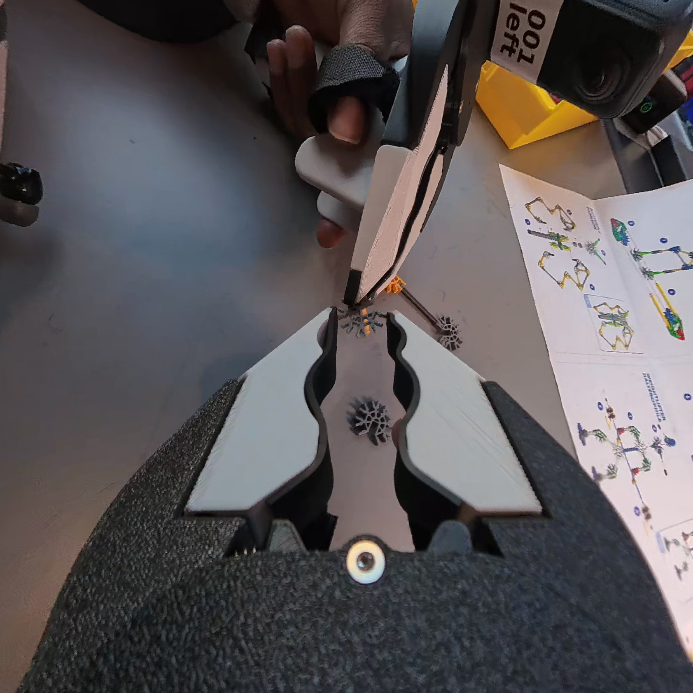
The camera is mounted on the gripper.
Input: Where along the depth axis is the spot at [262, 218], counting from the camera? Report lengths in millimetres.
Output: ~187 millimetres
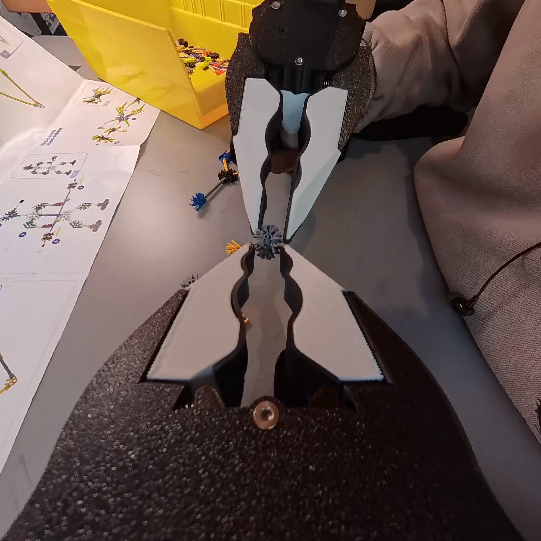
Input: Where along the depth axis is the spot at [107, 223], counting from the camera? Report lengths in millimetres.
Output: ~233 millimetres
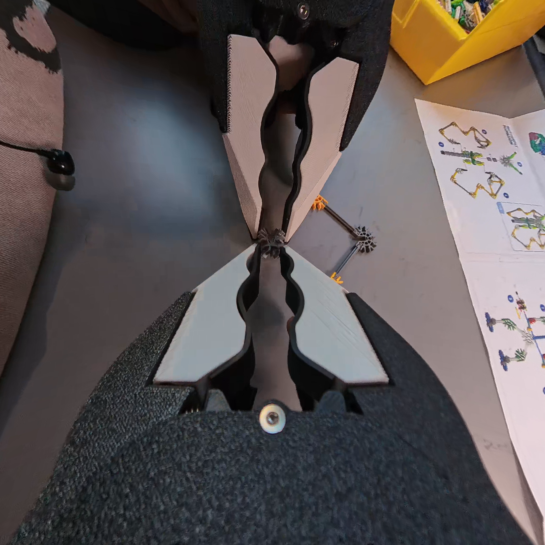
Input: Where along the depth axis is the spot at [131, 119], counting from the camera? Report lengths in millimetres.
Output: ~171 millimetres
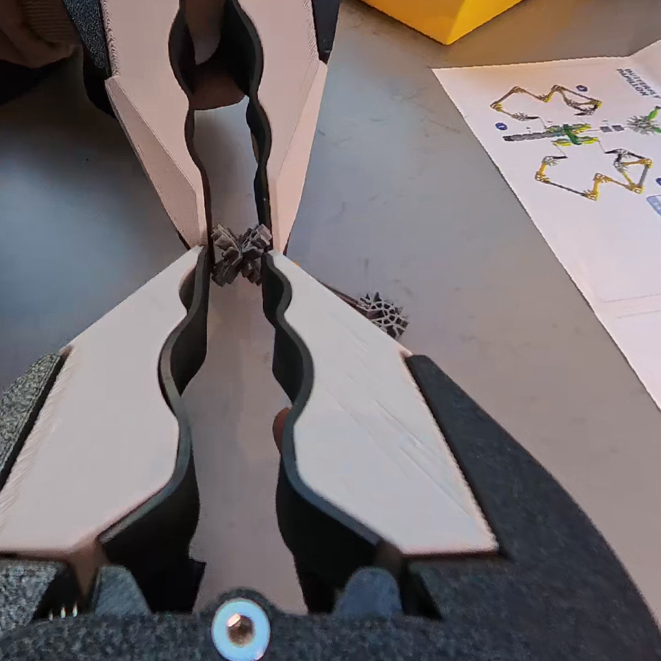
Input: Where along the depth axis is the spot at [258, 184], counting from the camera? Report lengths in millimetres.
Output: ~155 millimetres
